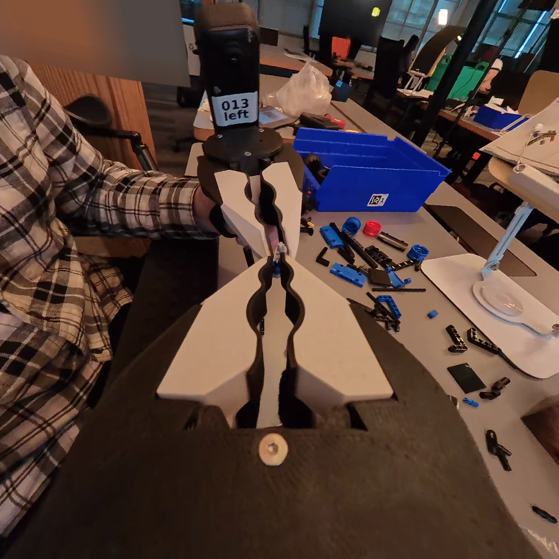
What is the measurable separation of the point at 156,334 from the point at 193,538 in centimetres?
25.1

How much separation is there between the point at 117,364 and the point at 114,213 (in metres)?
0.213

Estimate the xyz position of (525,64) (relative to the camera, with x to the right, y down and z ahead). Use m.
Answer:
(4.343, -3.813, 4.389)

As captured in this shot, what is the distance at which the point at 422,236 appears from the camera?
52.0 cm

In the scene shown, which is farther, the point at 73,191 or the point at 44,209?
the point at 73,191

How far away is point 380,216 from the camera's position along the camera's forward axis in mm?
551

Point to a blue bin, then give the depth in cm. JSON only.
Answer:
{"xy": [372, 176], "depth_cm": 47.7}

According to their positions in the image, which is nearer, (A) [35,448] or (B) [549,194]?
(A) [35,448]

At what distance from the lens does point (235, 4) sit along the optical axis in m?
0.166

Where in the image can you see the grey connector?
[280,248]

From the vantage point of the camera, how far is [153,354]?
0.240 feet

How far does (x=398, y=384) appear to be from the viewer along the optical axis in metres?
0.067

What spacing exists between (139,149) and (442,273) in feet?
2.139

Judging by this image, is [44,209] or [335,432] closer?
[335,432]

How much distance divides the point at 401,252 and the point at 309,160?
0.305 meters

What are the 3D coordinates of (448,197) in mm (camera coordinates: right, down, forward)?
(472, -230, 686)

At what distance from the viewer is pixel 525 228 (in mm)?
1818

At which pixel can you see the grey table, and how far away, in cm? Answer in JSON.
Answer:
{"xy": [431, 353], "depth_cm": 32.0}

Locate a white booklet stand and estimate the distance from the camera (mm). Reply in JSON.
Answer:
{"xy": [501, 277], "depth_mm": 451}

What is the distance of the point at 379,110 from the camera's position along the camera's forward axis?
92.73 inches

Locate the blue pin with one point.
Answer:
[276,268]

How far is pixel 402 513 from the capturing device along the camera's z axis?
0.136 feet
